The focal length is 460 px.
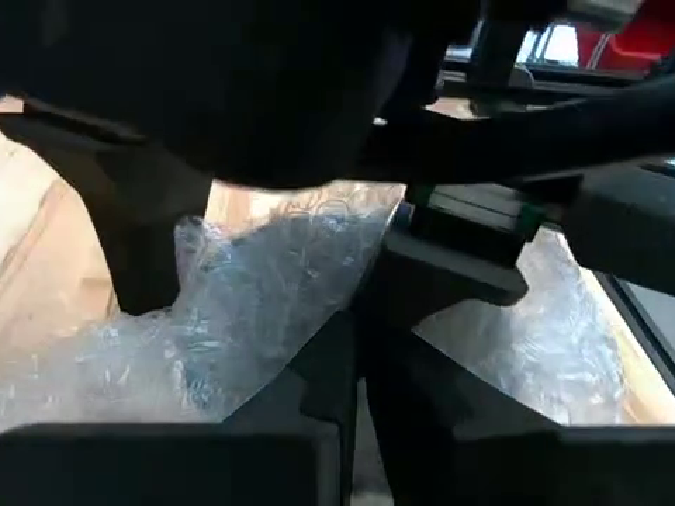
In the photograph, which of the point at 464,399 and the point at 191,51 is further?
the point at 464,399

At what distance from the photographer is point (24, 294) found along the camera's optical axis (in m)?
0.222

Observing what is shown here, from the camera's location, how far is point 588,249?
0.104 m

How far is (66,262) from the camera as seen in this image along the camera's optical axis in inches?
9.54

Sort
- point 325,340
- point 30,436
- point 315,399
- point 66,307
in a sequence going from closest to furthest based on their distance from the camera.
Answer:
1. point 30,436
2. point 315,399
3. point 325,340
4. point 66,307

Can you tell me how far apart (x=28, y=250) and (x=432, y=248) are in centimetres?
23.7

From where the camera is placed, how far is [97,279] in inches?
9.34

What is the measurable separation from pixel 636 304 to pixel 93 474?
318 mm

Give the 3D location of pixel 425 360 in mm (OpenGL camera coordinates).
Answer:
(15, -19, -79)

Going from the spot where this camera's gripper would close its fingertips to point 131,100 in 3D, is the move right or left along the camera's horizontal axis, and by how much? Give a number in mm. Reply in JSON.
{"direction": "left", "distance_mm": 27}

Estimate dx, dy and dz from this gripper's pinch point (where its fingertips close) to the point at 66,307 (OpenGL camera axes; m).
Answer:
(-0.141, -0.006, -0.111)

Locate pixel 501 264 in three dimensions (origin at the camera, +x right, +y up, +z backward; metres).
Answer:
(0.036, -0.003, -0.101)

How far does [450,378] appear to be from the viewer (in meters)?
0.071

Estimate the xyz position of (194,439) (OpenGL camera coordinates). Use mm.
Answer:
(-11, -14, -33)

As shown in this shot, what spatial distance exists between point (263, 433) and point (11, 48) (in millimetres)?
46

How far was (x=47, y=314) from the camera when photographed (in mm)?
215

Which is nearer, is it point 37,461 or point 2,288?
point 37,461

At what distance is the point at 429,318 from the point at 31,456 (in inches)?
3.49

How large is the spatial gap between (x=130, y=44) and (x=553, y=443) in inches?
2.00

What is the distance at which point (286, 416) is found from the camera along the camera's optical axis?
2.35 inches

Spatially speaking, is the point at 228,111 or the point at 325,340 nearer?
the point at 228,111

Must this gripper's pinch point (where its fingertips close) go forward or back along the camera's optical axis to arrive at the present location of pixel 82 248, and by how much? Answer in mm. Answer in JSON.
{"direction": "forward", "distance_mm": 142}

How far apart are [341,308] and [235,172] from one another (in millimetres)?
75

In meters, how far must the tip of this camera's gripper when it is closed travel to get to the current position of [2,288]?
0.208

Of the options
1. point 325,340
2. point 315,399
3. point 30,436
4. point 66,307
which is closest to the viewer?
point 30,436

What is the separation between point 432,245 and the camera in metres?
0.104

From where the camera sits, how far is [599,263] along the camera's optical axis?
0.344ft
